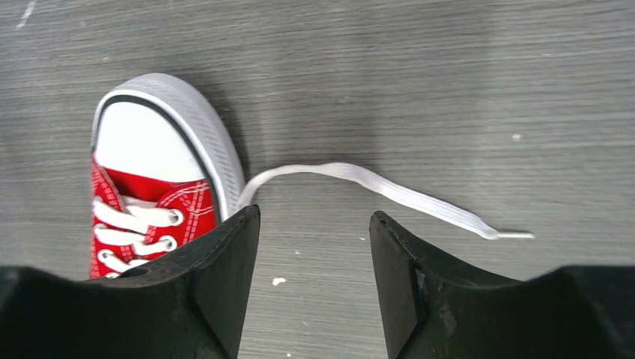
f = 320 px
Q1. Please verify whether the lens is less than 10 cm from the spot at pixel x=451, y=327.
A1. yes

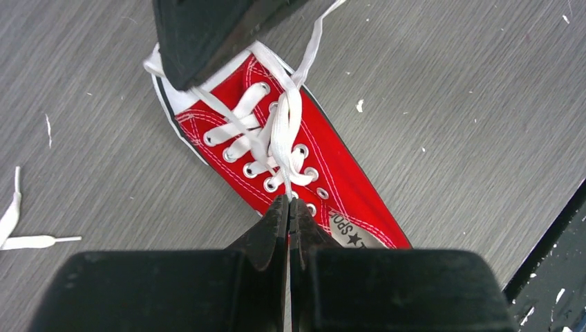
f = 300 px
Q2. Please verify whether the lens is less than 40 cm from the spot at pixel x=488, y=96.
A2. yes

